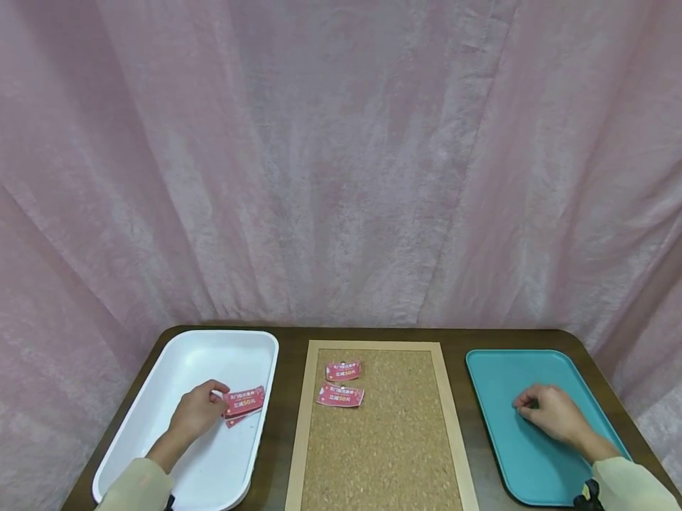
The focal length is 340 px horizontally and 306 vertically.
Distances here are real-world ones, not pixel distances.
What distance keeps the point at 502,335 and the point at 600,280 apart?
0.250 metres

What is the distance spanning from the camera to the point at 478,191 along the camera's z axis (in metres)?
0.564

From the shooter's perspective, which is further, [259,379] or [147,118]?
[259,379]

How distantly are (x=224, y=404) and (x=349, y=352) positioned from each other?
283mm

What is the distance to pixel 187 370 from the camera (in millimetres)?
712

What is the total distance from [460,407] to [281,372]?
1.255ft

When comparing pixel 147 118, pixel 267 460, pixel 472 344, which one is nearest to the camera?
pixel 147 118

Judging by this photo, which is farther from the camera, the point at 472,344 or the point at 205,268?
the point at 472,344

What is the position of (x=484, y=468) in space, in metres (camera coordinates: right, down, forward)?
(0.245, 0.402, 0.592)

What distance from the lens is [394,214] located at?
0.598 metres

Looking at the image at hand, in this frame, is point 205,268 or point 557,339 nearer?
point 205,268

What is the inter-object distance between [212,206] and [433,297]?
50.2 centimetres

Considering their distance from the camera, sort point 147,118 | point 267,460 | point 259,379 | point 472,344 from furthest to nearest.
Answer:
point 472,344 > point 259,379 > point 267,460 > point 147,118

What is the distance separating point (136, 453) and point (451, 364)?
0.637 meters

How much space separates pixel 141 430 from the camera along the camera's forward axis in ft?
2.059

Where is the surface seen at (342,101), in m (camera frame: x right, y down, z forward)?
(0.001, -0.231, 0.463)

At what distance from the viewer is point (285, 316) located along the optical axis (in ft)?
2.756

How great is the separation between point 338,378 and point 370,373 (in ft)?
0.233

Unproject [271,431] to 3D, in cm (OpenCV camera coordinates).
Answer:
(-13.4, 37.7, 66.0)

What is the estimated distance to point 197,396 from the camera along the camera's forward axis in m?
0.595

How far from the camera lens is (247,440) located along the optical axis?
2.096ft

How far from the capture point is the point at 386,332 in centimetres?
83.9

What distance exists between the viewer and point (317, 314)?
2.720 ft
